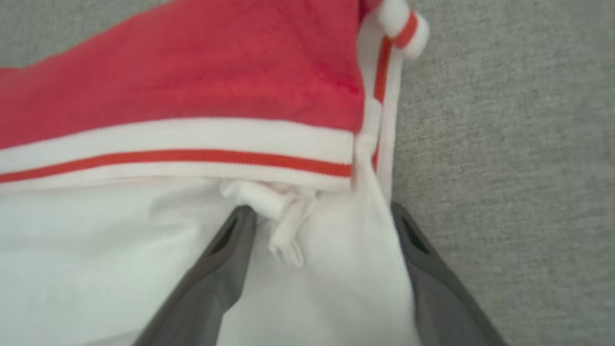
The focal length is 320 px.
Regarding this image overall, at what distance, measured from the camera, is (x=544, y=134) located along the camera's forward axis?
9.0 centimetres

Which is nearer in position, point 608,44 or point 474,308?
point 474,308

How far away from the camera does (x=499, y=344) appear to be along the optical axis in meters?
0.060

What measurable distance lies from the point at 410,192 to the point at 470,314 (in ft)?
0.122

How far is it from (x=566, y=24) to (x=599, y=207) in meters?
0.054

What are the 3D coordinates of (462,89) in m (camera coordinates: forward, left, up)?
(0.096, -0.046, 0.025)

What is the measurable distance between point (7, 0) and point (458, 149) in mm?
216

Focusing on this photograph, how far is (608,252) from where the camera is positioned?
0.081 metres

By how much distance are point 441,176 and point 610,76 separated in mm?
55

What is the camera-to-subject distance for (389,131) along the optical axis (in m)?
0.097

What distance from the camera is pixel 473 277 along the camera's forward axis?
0.285 ft

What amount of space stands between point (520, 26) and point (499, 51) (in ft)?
0.033

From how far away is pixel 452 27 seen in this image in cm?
10.1

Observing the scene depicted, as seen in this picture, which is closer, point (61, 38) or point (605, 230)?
point (605, 230)

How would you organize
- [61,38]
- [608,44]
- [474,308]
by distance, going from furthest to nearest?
[61,38]
[608,44]
[474,308]

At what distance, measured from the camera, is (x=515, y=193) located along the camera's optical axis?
88 millimetres

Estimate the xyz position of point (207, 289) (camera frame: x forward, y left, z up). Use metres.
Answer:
(0.074, 0.024, -0.028)

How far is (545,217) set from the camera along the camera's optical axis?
0.282 ft

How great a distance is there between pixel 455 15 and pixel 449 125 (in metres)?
0.036

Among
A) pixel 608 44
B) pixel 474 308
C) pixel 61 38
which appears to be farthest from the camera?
pixel 61 38

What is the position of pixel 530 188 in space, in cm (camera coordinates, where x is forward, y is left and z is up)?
(8.8, -6.2, -0.4)

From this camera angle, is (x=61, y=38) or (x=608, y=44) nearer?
(x=608, y=44)

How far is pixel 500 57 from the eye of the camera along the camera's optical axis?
0.096 m
